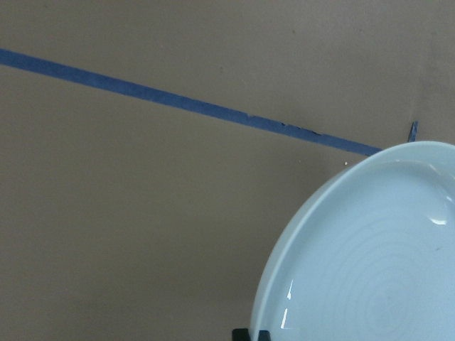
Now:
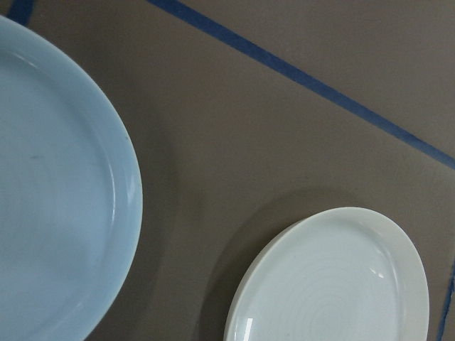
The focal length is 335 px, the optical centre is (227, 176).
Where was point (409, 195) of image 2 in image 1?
out of view
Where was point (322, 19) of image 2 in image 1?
out of view
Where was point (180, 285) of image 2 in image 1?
out of view
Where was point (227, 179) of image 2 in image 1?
out of view
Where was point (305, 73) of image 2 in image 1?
out of view
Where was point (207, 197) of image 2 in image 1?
out of view
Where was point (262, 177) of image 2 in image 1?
out of view
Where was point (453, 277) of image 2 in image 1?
out of view
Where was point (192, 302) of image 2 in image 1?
out of view
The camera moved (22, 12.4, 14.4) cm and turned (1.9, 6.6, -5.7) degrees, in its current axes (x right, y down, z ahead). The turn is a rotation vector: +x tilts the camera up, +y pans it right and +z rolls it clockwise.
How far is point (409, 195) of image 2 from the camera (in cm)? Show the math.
In image 1: out of view, so can't triangulate
Depth by eye ≈ 30.6 cm
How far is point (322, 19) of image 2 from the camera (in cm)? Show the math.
In image 1: out of view, so can't triangulate
Depth by eye ≈ 25.5 cm
